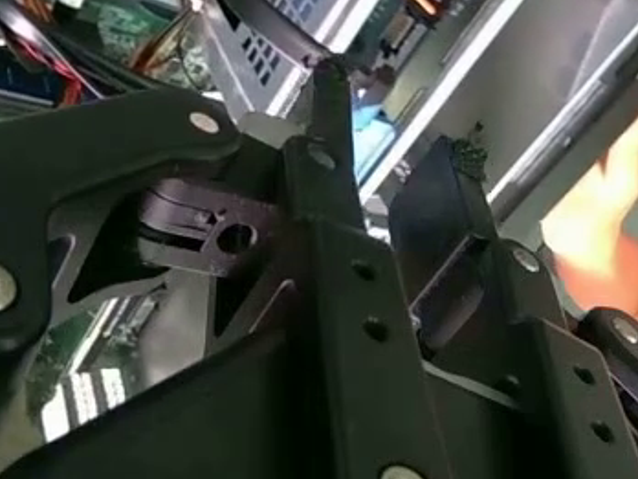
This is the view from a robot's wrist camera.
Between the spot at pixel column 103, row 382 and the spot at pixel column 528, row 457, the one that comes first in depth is the spot at pixel column 528, row 457.
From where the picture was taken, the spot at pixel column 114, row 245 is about 102 mm away.
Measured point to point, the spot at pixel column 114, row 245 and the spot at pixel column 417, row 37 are 130 mm apart.
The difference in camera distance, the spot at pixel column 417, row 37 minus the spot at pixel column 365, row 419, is 134 mm.
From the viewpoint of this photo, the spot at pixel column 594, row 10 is 247 mm away.
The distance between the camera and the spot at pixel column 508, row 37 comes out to 277 mm.
